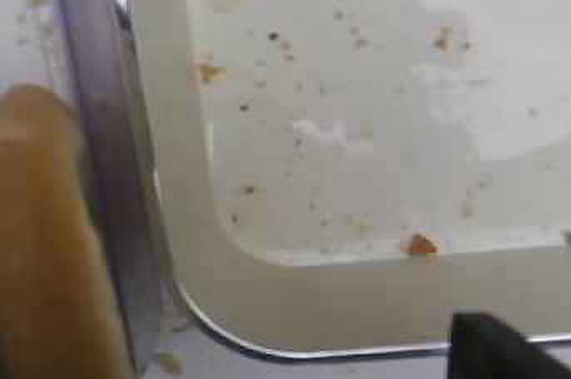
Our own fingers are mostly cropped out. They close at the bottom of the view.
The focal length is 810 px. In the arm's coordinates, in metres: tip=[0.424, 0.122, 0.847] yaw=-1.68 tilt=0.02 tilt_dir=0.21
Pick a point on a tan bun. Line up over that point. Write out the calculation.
Tan bun: at (59, 333)
Where the gripper would land: (217, 204)
Offset right in the image ≈ -0.020 m
Offset up in the image ≈ 0.017 m (measured in the arm's xy plane; from this camera angle, the point appears below the landing spot)
Image right, in the arm's axes = (cos(yaw), sin(yaw)) = (cos(-1.68), sin(-1.68)) = (-0.109, -0.994)
Image up, in the arm's axes = (-sin(yaw), cos(yaw)) = (0.994, -0.109)
Move = offset right × image right + offset up × image up = -0.020 × (-0.109, -0.994) + 0.017 × (0.994, -0.109) = (0.019, 0.018) m
Target = tip + move = (0.424, 0.122) + (0.019, 0.018) = (0.443, 0.140) m
Distance to move = √(0.019² + 0.018²) = 0.026 m
Already lined up (within 0.02 m)? 0.026 ≥ 0.02, so no
